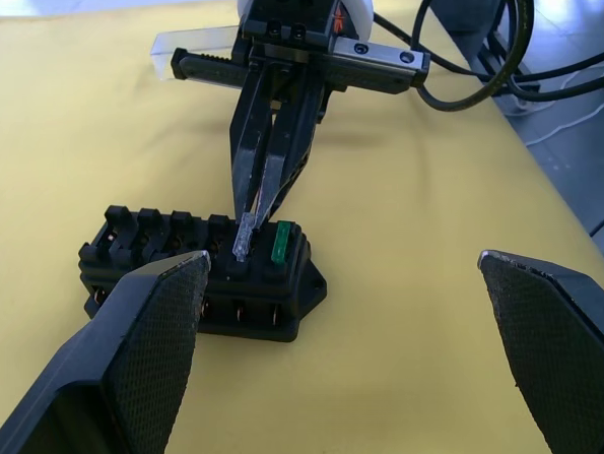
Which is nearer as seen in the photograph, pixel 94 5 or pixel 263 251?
pixel 263 251

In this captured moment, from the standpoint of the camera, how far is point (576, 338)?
0.067m

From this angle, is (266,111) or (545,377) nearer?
(545,377)

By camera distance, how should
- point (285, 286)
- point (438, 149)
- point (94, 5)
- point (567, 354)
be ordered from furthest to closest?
point (94, 5), point (438, 149), point (285, 286), point (567, 354)

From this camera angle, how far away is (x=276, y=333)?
16.9 centimetres

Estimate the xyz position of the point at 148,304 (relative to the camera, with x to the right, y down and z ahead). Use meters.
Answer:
(-0.027, 0.013, 0.069)

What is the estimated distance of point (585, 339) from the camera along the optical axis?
0.065m

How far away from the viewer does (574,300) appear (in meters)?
0.069

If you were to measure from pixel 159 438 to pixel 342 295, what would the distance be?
127mm

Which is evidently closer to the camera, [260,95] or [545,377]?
[545,377]

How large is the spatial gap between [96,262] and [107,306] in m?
0.111

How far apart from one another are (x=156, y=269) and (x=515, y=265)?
0.259ft

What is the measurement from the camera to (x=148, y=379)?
68 mm

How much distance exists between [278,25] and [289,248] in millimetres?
98

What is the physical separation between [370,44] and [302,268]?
0.107 metres

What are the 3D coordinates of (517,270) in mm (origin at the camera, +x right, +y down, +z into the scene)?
(47, 10, 86)

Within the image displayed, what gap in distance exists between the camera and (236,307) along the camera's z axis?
6.62 inches

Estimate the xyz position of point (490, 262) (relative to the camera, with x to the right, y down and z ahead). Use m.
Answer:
(0.048, 0.009, 0.100)

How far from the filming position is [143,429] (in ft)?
0.217

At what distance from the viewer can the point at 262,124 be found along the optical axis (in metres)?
0.175

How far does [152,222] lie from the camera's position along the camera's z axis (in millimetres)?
174

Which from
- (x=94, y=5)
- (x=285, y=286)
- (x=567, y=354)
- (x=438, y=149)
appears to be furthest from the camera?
(x=94, y=5)

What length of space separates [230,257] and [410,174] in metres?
0.135
